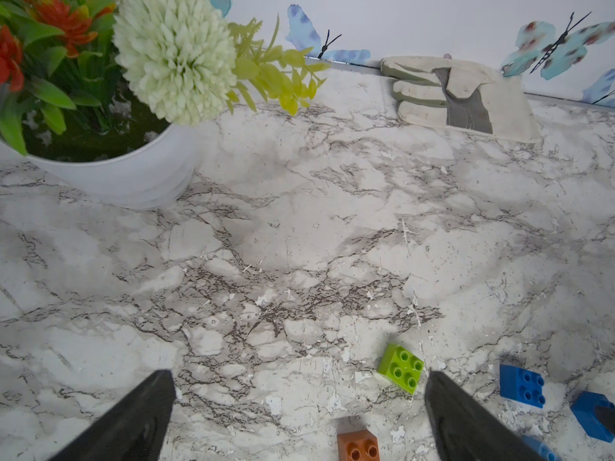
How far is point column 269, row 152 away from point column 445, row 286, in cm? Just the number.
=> 25.5
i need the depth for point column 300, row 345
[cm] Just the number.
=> 25.6
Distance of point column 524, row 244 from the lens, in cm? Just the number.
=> 35.4
